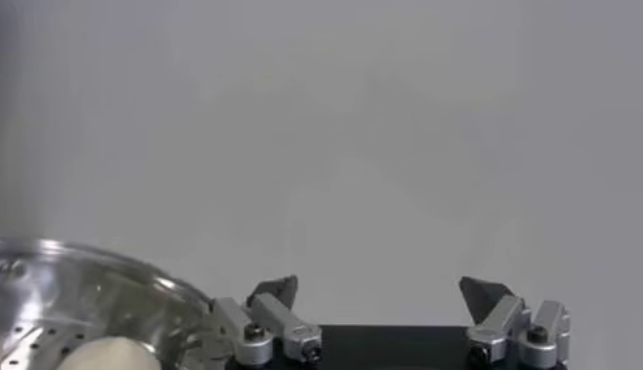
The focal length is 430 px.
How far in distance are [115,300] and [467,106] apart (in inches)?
15.68

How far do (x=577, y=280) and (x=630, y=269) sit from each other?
46mm

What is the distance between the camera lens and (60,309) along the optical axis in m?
0.420

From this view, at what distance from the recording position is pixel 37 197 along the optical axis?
0.915 meters

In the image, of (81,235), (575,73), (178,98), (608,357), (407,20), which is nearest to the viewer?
(608,357)

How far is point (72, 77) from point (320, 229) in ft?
2.198

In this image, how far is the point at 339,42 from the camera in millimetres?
536

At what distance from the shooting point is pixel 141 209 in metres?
0.731

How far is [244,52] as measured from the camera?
63.1cm

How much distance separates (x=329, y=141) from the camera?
0.530 meters

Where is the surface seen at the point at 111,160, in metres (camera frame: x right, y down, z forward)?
(-0.370, -0.043, 0.792)

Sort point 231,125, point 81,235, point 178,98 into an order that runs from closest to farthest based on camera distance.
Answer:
point 231,125 → point 178,98 → point 81,235

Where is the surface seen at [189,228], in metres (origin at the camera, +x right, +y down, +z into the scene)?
(-0.195, 0.065, 0.660)

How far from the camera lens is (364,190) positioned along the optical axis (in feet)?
1.625

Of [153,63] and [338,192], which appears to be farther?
[153,63]

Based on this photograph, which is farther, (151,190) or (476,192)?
(151,190)

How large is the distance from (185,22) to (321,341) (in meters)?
0.687

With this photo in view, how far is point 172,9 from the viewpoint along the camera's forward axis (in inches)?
29.07

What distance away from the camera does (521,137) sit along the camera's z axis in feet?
1.316

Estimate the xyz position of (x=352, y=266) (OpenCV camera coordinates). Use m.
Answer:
(0.037, 0.095, 0.495)

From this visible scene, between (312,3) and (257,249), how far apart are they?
0.335m

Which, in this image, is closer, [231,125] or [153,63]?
[231,125]

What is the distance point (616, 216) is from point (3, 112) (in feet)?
3.920
